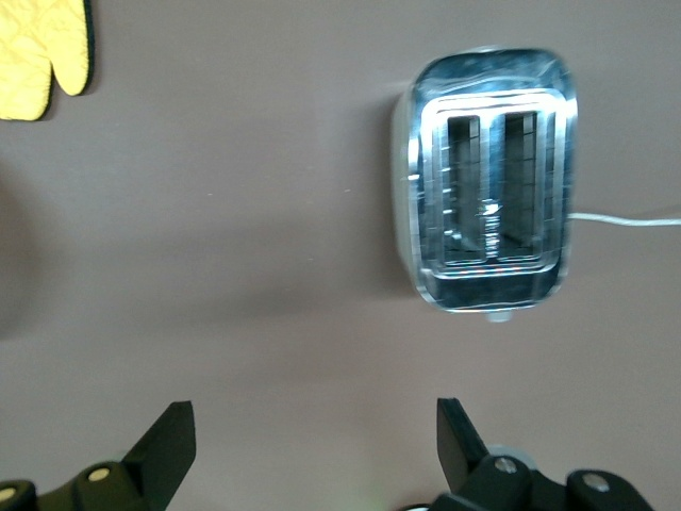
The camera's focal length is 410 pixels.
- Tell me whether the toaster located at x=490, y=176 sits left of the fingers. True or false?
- False
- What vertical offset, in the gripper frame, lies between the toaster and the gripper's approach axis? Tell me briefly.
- A correction of 10.9 centimetres up.
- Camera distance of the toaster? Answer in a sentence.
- It's roughly 38.4 centimetres from the lens.
